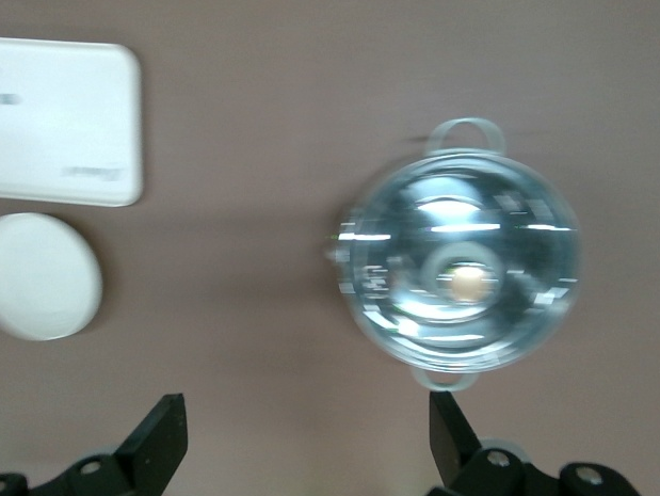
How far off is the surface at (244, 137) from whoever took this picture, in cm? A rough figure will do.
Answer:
57 centimeters
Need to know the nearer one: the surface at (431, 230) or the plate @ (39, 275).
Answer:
The surface at (431, 230)
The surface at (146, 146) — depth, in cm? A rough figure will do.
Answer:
59 centimeters
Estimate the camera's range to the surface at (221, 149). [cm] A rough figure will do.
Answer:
58 centimeters
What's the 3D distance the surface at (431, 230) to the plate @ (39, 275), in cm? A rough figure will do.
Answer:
60 centimeters
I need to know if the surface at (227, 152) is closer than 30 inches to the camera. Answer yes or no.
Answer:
Yes
